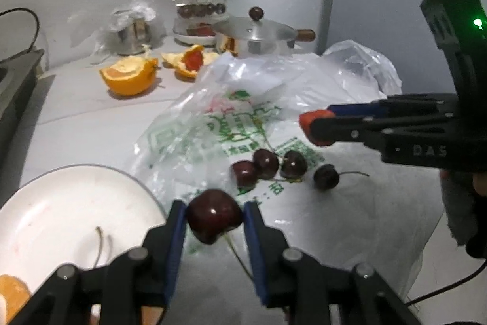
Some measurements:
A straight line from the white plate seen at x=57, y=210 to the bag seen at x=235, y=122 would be 22 centimetres long.
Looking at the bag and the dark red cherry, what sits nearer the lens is the dark red cherry.
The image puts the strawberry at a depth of 18 centimetres.
